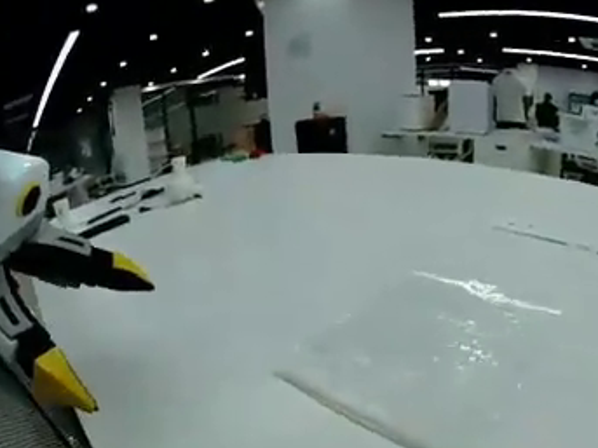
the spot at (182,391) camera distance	256 millimeters
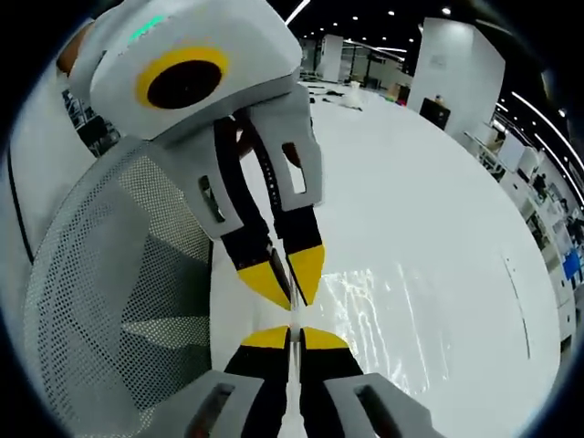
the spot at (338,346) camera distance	80 millimeters
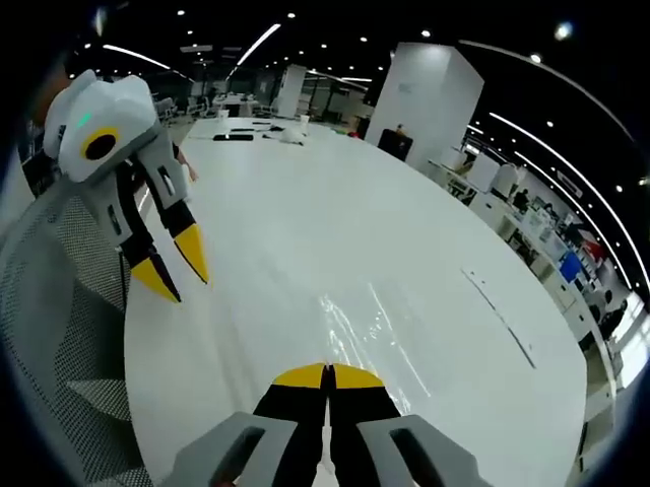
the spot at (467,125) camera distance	1989 millimeters
